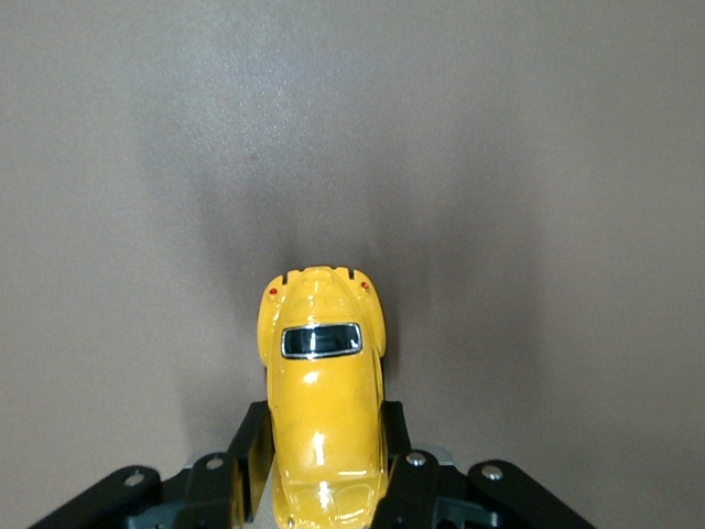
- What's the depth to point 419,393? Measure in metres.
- 0.179 m
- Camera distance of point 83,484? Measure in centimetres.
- 17.5 cm
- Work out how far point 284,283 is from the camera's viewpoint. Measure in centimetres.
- 15.2 cm
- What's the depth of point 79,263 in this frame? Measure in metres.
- 0.162 m
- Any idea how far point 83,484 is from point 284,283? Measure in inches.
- 4.9 in
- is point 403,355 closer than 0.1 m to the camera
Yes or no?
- no
